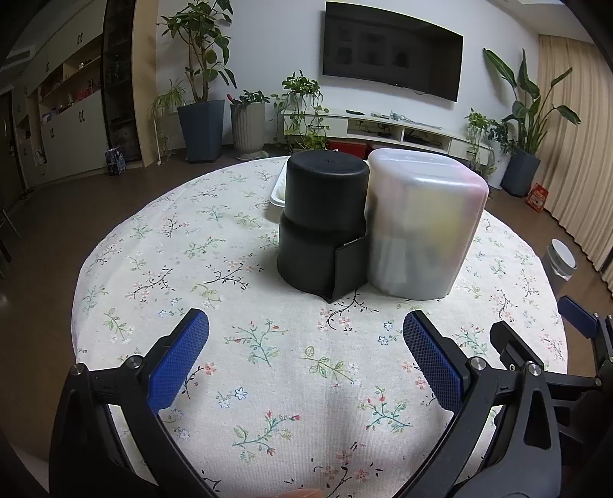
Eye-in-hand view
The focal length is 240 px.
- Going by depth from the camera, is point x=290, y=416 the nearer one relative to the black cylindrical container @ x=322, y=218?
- yes
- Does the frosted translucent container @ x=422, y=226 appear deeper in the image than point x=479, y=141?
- no
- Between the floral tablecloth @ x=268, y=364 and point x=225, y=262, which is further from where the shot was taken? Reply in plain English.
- It's point x=225, y=262.
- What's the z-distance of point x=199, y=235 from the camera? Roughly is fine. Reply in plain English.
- Roughly 279 millimeters from the viewpoint.
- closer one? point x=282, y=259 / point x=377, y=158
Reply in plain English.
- Point x=377, y=158 is in front.
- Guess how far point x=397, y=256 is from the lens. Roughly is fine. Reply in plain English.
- It's 190 millimeters away.
